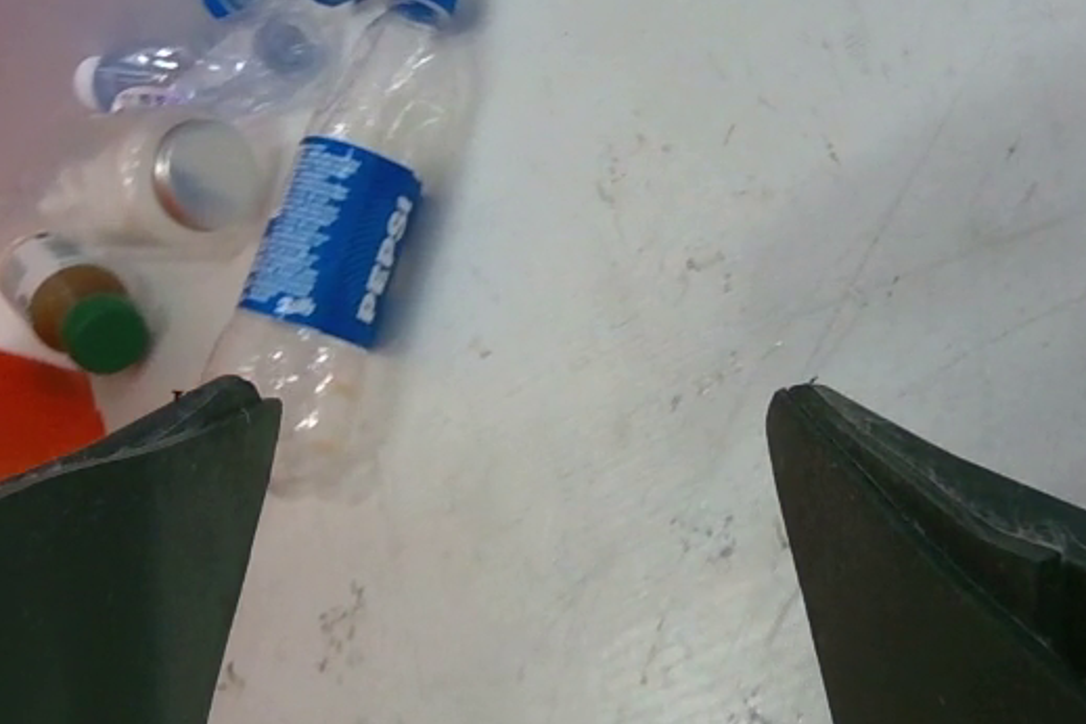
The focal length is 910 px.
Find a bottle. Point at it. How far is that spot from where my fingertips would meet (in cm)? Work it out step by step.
Where the fingertips would meet: pixel (519, 399), depth ≈ 14.9 cm
Bottle: pixel (65, 289), depth ≈ 47.2 cm
Ahead = object depth - fingertip depth = 47.2 - 14.9 = 32.3 cm
Right of the fingertips ≈ -24.3 cm
Down from the fingertips ≈ -1.7 cm
Straight-line distance = sqrt(ahead^2 + right^2 + down^2) = sqrt(32.3^2 + (-24.3)^2 + (-1.7)^2) = 40.5 cm
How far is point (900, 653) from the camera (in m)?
0.099
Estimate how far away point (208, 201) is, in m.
0.439
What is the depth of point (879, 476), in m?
0.105
